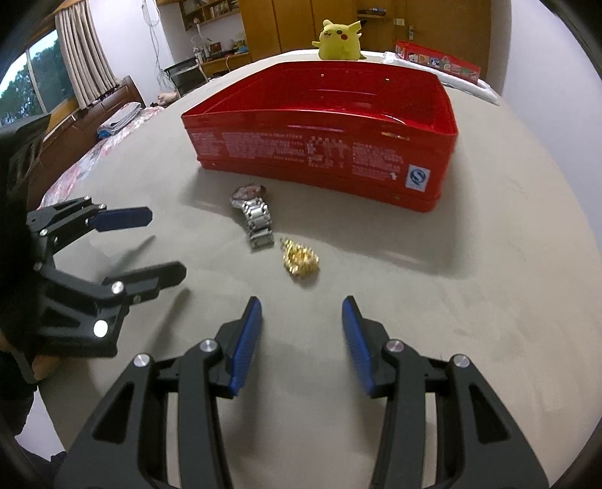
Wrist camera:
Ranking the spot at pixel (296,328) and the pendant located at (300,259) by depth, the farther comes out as the pendant located at (300,259).
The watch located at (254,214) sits 0.158 meters from the camera.
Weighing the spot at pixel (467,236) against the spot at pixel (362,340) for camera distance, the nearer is the spot at pixel (362,340).
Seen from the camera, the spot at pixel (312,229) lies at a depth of 0.163 meters.
